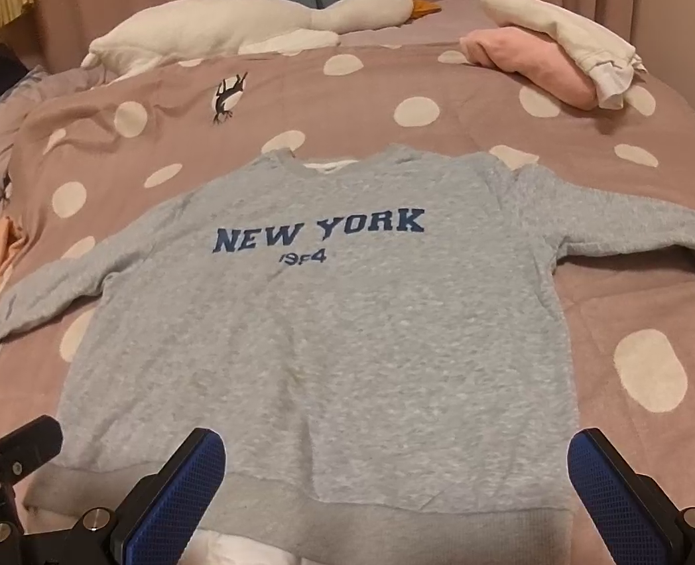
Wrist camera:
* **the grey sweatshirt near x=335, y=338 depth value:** 28.8 centimeters
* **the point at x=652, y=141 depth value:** 43.6 centimeters
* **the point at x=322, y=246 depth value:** 36.2 centimeters
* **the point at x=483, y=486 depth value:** 18.4 centimeters
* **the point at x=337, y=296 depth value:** 31.8 centimeters
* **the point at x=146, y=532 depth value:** 6.3 centimeters
